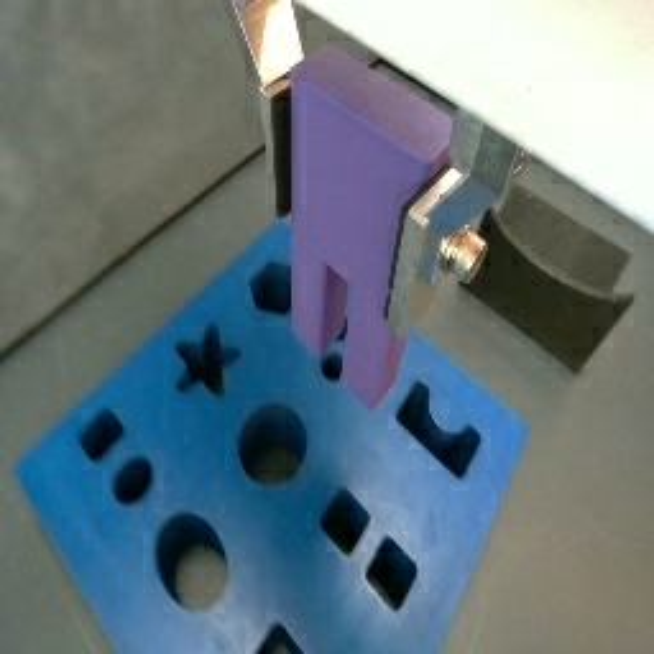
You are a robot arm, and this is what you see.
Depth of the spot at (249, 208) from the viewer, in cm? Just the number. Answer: 42.5
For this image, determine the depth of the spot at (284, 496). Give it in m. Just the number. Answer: 0.233
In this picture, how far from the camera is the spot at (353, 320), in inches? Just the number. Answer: 6.7
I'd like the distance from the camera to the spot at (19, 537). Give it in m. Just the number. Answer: 0.259
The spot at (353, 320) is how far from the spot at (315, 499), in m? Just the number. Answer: 0.102
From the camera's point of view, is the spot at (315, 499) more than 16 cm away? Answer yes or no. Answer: yes
